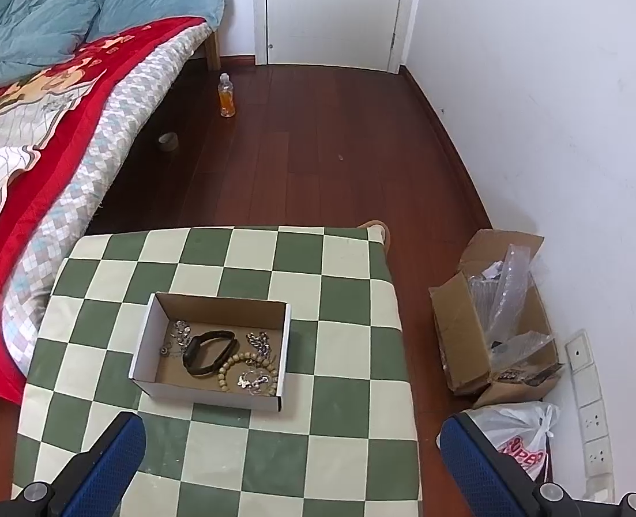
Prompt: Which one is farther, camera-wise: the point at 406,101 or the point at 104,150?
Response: Farther: the point at 406,101

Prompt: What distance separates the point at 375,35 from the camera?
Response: Approximately 186 centimeters.

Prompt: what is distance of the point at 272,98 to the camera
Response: It's roughly 172 centimeters from the lens.

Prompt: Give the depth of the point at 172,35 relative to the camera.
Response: 117 centimeters from the camera.

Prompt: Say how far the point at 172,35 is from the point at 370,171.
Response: They're about 100 centimeters apart.

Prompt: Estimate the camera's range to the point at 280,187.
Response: I'd say 127 centimeters.

